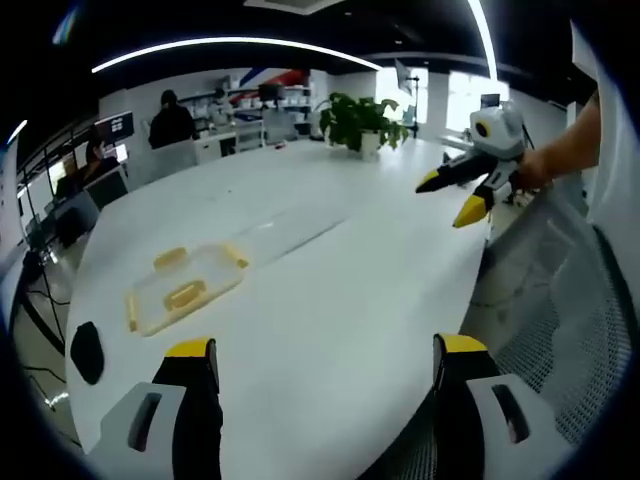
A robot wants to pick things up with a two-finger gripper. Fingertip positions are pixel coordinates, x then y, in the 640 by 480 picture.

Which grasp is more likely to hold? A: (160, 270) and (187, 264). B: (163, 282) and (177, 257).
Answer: B

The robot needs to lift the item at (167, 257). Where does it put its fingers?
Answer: [[153, 277], [194, 256]]

